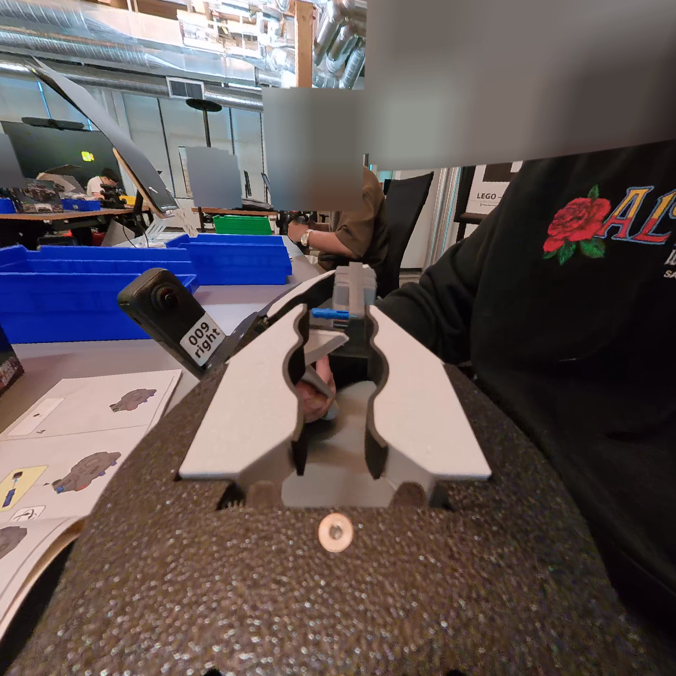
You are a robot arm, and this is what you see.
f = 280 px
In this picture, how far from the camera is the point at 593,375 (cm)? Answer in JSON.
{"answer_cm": 22.9}
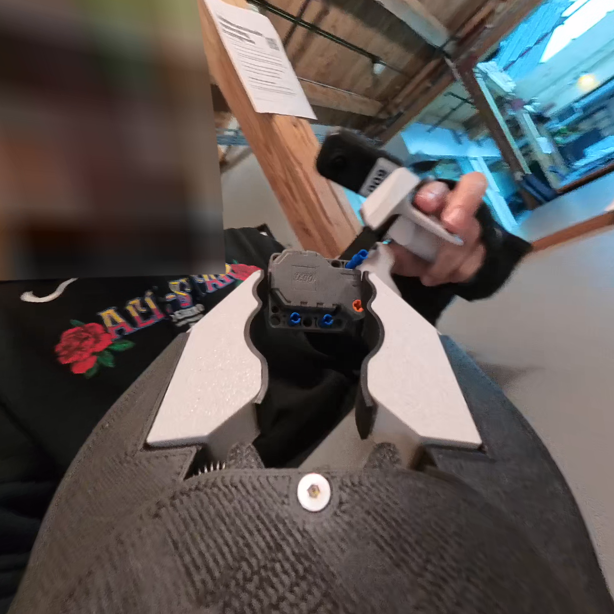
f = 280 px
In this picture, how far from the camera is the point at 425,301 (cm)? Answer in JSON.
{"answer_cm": 26.8}
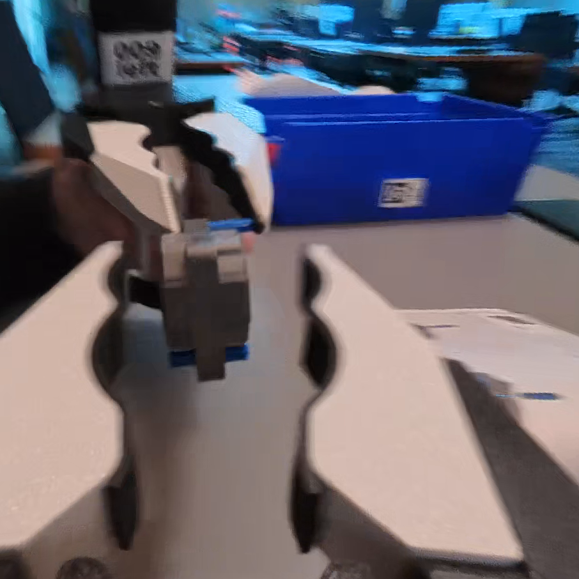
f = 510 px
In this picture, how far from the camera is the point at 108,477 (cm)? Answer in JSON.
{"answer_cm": 6.7}
